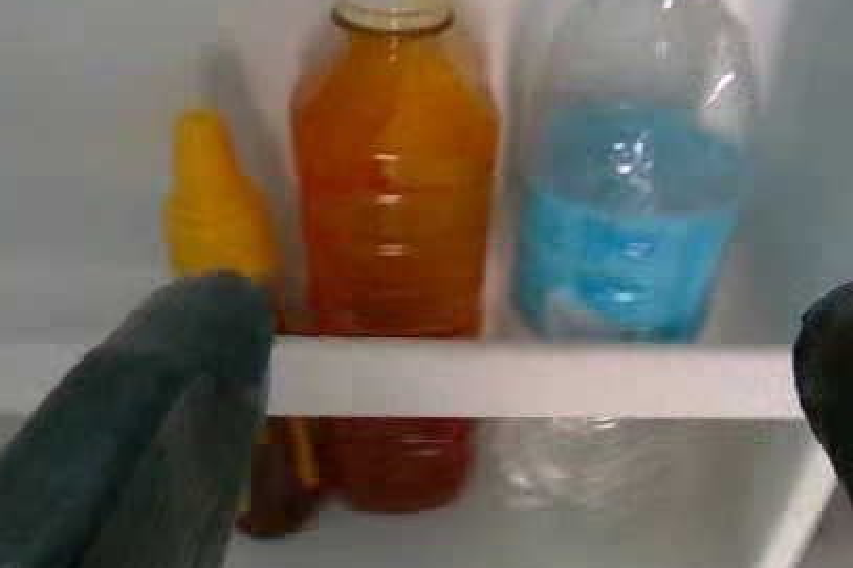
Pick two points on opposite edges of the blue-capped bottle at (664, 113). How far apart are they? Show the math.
True span: about 6.5 cm
Edge pixels: (531, 100), (755, 122)
Apparent span = sqrt((755 - 531)^2 + (122 - 100)^2) = 225 px
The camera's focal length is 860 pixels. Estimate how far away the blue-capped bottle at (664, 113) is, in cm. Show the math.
Depth = focal length * true span / apparent span = 860 * 6.5 / 225 = 24.8 cm
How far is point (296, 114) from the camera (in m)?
0.26
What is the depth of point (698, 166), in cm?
23.2
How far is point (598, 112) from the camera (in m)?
0.23
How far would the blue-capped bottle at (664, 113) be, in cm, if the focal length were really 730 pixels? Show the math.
Depth = focal length * true span / apparent span = 730 * 6.5 / 225 = 21.1 cm
